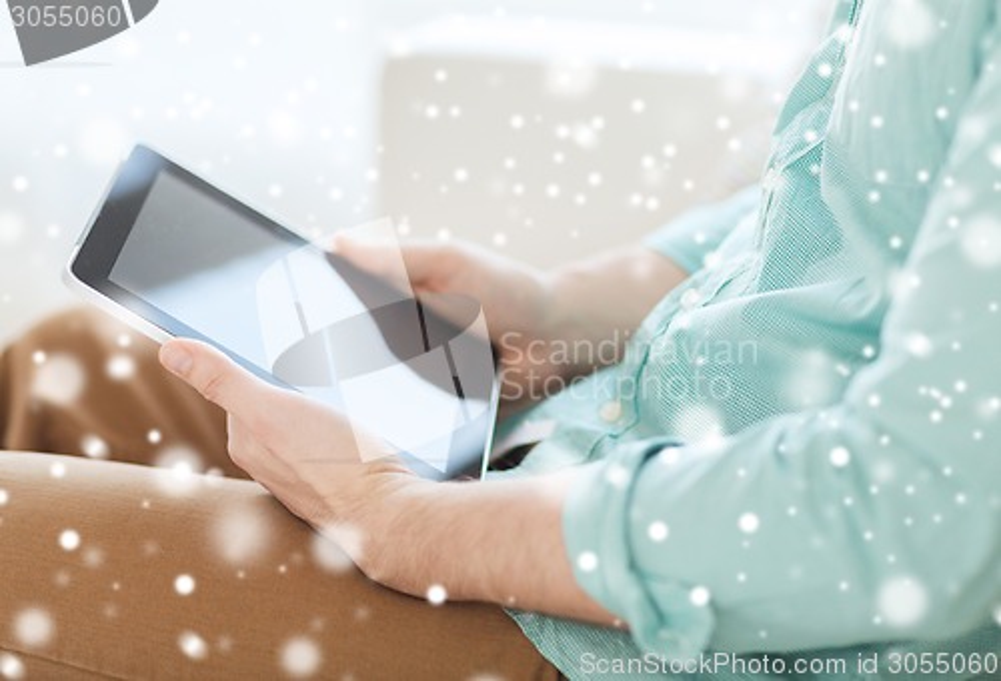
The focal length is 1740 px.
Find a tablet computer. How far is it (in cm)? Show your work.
Location: (293, 315)
Opposite edges: (97, 211), (493, 419)
Apparent size = √((493 - 97)² + (419 - 211)²) = 447 px
True size ≈ 22.7 cm
Distance = focal length × true size / apparent size = 1740 × 22.7 / 447 = 88.4 cm
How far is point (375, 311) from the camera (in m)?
0.935
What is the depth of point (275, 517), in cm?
79.5
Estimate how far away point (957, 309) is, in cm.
65.8
